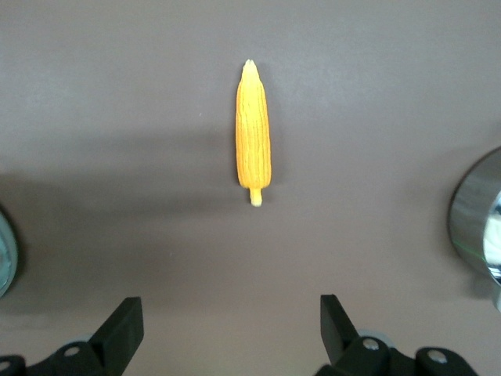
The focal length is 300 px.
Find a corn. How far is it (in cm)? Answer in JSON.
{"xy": [253, 127], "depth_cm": 41.6}
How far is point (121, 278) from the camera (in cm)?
53.1
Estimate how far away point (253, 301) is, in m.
0.54
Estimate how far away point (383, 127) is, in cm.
45.4
